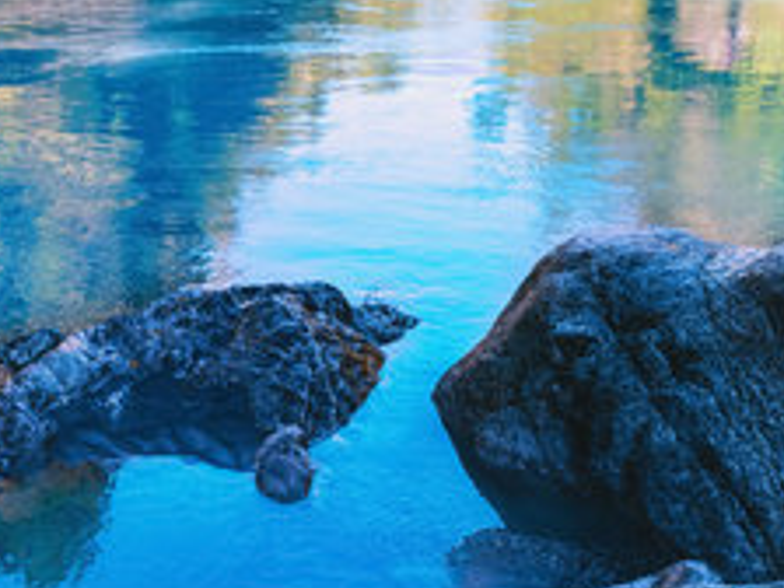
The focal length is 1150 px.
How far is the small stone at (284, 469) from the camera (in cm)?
499.2
